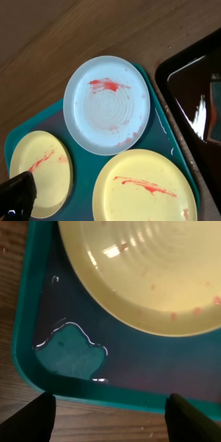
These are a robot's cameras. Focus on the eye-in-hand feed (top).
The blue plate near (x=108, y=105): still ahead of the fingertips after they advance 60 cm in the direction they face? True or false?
False
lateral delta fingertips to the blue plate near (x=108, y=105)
Left: 4.2 cm
